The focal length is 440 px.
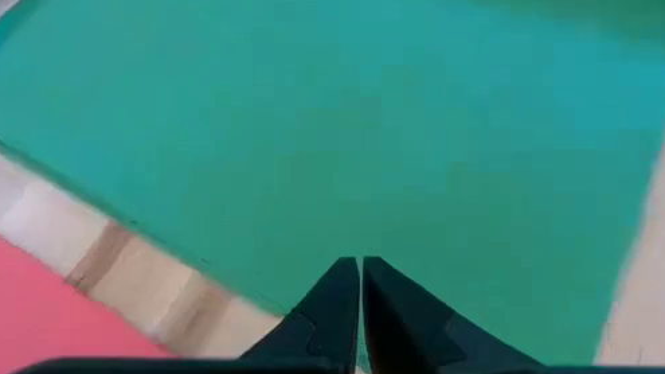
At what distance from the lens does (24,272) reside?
0.17 meters

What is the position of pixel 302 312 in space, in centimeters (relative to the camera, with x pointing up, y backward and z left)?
(-2.1, -7.3, 0.5)

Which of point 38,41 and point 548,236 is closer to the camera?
point 548,236

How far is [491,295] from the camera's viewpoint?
0.16 metres

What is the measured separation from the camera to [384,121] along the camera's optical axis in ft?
0.65

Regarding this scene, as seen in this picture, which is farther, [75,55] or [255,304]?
[75,55]

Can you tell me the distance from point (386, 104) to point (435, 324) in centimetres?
14.5

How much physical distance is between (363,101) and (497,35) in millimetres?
76

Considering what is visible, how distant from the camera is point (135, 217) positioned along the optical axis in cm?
18.2

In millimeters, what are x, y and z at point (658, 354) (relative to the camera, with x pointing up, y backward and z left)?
(-59, -153, -115)

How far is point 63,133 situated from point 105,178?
0.115 ft

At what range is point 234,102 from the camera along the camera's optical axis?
0.20 meters

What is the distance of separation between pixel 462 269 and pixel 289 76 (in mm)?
118

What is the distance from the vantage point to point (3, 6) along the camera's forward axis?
0.782 feet

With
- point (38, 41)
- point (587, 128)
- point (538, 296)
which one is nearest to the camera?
point (538, 296)

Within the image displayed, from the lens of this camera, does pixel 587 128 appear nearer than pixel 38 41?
Yes

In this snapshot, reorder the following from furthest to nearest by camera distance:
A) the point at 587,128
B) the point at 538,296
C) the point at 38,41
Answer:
the point at 38,41 → the point at 587,128 → the point at 538,296

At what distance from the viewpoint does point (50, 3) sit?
9.37 inches

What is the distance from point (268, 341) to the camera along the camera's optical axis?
63 mm

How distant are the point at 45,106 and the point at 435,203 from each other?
0.624 feet

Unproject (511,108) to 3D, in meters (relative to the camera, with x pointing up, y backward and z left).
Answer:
(0.035, -0.198, -0.080)

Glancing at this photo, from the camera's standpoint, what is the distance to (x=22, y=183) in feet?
0.63

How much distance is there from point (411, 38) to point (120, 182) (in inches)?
6.02
